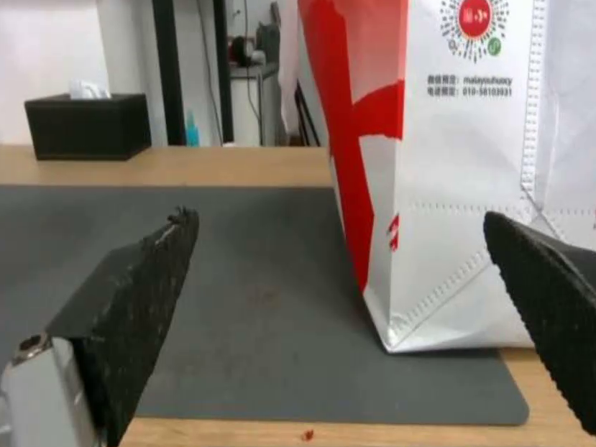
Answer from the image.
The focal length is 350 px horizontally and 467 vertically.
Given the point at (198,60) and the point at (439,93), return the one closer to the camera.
The point at (439,93).

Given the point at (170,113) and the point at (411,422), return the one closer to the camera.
The point at (411,422).

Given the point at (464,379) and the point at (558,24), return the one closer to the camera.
The point at (558,24).

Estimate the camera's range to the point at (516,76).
231 millimetres.

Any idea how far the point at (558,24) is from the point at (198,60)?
1217 millimetres.

